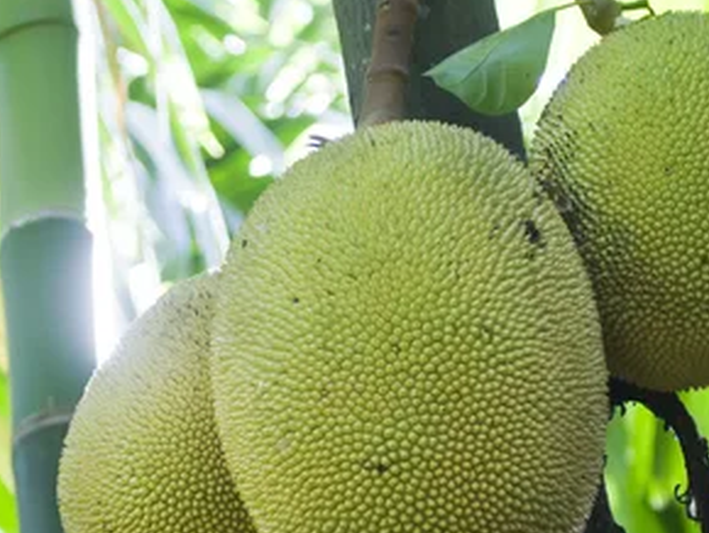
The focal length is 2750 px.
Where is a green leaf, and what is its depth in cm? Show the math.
Position in the image: (499, 67)
Opposite edges: (448, 91), (556, 28)
Span in pixels = sqrt((556 - 448)**2 + (91 - 28)**2) = 125 px
True span ~ 8.6 cm
Depth = focal length * true span / span in pixels = 2750 * 8.6 / 125 = 189.2 cm
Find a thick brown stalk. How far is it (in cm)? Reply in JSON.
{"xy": [409, 1], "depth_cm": 195.5}
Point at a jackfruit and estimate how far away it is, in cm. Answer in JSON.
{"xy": [411, 382], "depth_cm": 178.1}
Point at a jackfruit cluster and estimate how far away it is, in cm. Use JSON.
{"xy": [448, 345], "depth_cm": 179.2}
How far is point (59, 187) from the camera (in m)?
2.230
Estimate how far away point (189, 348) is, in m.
2.009
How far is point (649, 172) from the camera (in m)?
1.934
